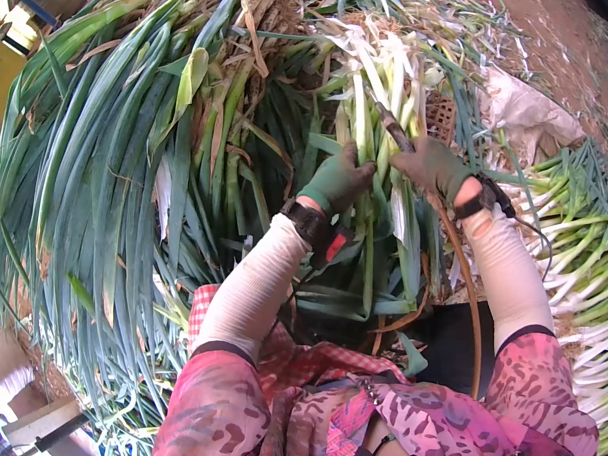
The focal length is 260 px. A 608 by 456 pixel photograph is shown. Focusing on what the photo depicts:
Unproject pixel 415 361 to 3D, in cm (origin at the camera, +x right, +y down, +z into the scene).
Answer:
(17.0, 21.3, 34.8)

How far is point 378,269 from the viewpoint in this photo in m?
0.453

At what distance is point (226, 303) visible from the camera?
27.8 cm

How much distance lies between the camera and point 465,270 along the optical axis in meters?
0.315

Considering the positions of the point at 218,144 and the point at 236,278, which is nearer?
the point at 236,278

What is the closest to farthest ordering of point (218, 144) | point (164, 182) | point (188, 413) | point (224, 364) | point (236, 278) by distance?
1. point (188, 413)
2. point (224, 364)
3. point (236, 278)
4. point (164, 182)
5. point (218, 144)

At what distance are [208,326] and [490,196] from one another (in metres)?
0.375

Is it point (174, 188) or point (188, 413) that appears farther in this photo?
point (174, 188)

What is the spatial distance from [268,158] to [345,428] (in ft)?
1.613

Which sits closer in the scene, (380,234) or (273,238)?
(273,238)

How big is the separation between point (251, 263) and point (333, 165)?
167 mm

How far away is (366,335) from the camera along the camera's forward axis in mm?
506

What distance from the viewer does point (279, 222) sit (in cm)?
31.1

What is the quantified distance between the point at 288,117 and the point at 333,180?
0.974ft

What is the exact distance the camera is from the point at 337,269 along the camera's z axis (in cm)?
50.3

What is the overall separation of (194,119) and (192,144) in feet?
0.145

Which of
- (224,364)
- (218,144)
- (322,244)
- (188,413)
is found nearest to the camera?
(188,413)

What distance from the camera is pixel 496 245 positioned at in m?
0.261

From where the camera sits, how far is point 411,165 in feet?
1.073

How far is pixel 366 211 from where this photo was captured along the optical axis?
38.7 centimetres

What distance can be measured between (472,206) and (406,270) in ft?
0.470

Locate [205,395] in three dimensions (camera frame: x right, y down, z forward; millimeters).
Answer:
(-87, 143, 179)

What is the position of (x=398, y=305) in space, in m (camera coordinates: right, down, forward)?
(0.147, 0.124, 0.383)
